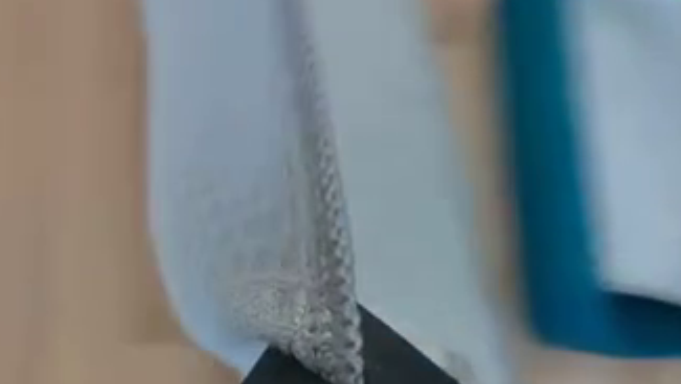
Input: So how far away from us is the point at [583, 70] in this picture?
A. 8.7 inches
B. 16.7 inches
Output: B
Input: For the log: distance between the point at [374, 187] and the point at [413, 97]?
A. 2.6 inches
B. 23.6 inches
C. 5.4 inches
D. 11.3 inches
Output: A
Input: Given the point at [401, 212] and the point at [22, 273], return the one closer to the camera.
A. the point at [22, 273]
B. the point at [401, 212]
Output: A
